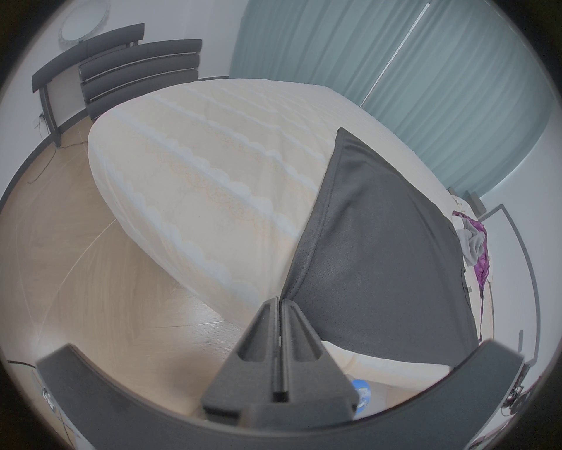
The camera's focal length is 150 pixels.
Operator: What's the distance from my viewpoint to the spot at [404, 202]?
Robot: Close to 23.3 centimetres.
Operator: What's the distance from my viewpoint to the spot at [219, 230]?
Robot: Close to 13.0 centimetres.
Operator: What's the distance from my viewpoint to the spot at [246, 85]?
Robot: Close to 33.8 centimetres.
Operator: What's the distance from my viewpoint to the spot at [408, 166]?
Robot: Close to 49.2 centimetres.
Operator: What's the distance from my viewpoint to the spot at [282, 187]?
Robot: Close to 17.4 centimetres.
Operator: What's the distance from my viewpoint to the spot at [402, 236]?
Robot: Close to 18.3 centimetres.
